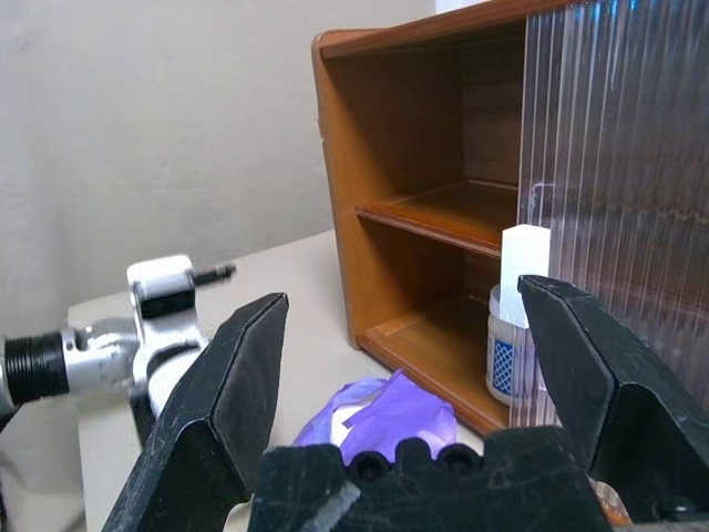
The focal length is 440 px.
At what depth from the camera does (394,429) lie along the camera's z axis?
0.816 ft

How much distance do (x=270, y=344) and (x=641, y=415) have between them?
0.070 meters

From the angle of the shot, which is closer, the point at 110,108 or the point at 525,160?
the point at 525,160

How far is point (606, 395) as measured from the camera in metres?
0.068

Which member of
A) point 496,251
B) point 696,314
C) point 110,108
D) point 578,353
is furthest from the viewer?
point 110,108

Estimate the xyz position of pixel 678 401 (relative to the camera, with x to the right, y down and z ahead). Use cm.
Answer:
(4.8, 2.0, 6.3)

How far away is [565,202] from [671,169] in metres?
0.049

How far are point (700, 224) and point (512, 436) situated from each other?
0.605ft

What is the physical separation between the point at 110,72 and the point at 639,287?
79.5 centimetres

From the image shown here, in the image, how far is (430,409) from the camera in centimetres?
26.4

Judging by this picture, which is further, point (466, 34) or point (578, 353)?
point (466, 34)

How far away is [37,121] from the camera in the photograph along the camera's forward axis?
2.216ft

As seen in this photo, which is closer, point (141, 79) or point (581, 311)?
point (581, 311)

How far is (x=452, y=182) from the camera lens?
474 millimetres

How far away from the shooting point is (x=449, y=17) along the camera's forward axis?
0.241 metres

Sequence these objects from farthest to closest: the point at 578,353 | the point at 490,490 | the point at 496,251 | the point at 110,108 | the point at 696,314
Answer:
the point at 110,108 > the point at 496,251 > the point at 696,314 > the point at 578,353 > the point at 490,490

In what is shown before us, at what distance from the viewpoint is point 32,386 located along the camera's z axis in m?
0.334

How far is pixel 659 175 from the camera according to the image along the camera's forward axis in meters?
0.194

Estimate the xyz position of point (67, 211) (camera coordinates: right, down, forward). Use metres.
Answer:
(-0.478, -0.094, 0.730)

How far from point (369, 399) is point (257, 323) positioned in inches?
7.27

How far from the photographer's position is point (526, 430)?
62 millimetres

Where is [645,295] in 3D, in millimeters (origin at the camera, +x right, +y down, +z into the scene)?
(145, 14, 210)
